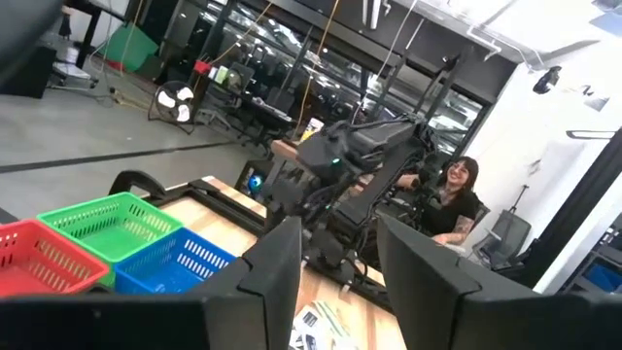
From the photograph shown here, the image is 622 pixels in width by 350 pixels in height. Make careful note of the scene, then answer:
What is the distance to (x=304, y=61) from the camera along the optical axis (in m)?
3.97

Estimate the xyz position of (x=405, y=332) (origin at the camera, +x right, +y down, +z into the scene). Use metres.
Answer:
(0.025, 0.041, 0.083)

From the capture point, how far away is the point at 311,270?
0.69 metres

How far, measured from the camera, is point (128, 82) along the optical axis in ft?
14.53

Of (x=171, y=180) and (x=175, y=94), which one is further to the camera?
(x=175, y=94)

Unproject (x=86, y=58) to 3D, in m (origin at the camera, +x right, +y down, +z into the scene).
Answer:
(-2.729, -1.441, 3.761)

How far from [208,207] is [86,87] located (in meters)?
3.90

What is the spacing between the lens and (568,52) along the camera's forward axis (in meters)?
3.32

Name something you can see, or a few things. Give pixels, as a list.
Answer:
- person [457,194]

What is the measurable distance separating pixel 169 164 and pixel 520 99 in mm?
3783

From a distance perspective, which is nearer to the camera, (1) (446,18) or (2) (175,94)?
(1) (446,18)

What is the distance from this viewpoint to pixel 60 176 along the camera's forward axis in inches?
77.34

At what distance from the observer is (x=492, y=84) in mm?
3711

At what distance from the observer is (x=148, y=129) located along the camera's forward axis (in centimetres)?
352.6

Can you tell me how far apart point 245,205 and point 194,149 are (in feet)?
10.32

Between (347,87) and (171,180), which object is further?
(347,87)

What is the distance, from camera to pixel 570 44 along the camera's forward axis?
3287mm

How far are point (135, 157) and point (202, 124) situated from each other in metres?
2.14
